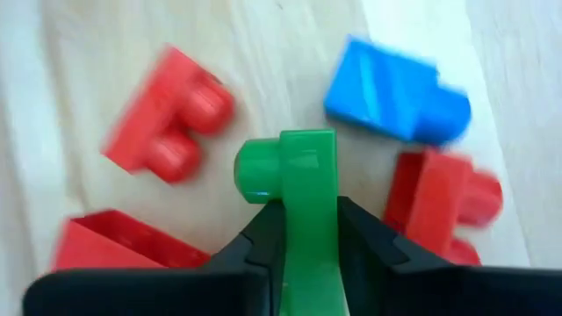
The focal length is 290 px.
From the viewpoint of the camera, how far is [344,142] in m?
0.148

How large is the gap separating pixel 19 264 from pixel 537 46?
323mm

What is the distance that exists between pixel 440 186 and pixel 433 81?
0.042 meters

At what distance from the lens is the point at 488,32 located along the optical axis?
0.445ft

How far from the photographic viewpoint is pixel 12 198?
18.6cm

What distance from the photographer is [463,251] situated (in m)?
0.119

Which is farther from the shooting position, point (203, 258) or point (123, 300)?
point (203, 258)

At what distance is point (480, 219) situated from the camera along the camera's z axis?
0.111m

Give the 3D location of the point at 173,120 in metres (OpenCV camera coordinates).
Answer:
(-0.053, -0.019, 0.136)

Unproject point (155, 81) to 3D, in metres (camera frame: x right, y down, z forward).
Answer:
(-0.059, -0.037, 0.131)

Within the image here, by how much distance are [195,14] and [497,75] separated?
162mm

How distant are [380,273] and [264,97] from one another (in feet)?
0.375

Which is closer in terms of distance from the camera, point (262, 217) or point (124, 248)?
point (262, 217)

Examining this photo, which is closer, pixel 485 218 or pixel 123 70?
pixel 485 218

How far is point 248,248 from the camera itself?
66mm

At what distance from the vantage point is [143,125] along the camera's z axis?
133mm

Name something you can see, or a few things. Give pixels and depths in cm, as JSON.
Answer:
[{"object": "stud", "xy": [254, 171], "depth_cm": 10.4}, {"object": "green block", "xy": [308, 175], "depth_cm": 9.6}, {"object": "blue block", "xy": [395, 88], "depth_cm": 11.3}]

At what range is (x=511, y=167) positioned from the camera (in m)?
0.135
